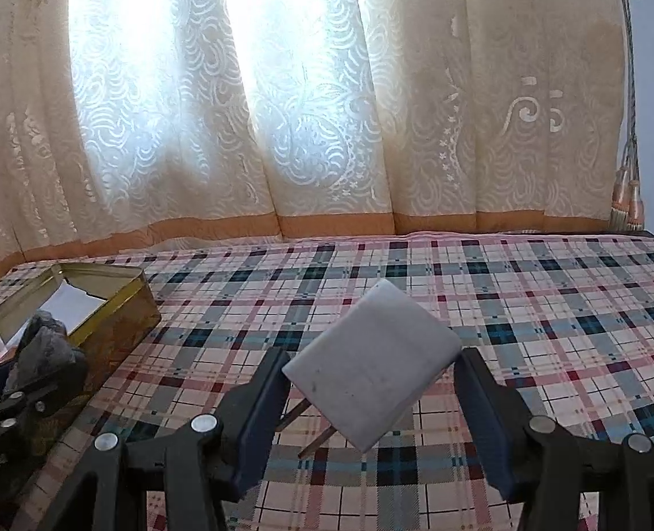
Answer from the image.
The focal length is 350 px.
Prompt: Guess how far the white block at (373, 379) is from the lens.
A) 10 centimeters
B) 39 centimeters
C) 76 centimeters
D) 20 centimeters
Response: A) 10 centimeters

Prompt: What's the distance to the surface at (354, 436) from the camera position?
A) 6 centimeters
B) 9 centimeters
C) 4 centimeters
Response: B) 9 centimeters

Prompt: Please tell me the depth of the surface at (310, 116) as seen from the camera.
A) 36 centimeters
B) 343 centimeters
C) 77 centimeters
D) 162 centimeters
Response: A) 36 centimeters

Prompt: In three-dimensional space, how far apart are the white block at (373, 379) and the surface at (310, 116)?
A) 33 centimeters
B) 65 centimeters
Response: A) 33 centimeters

Prompt: need distance the surface at (314, 7) to the surface at (344, 394)
A) 17 centimeters
B) 37 centimeters
Response: B) 37 centimeters

Prompt: Which one is closer up, the surface at (304, 427) or the surface at (311, 287)?
A) the surface at (311, 287)
B) the surface at (304, 427)
Response: B) the surface at (304, 427)

Prompt: What is the true 3D distance from the surface at (304, 427) to the surface at (311, 287)?
A) 4 centimeters
B) 9 centimeters
C) 2 centimeters
D) 16 centimeters
Response: D) 16 centimeters

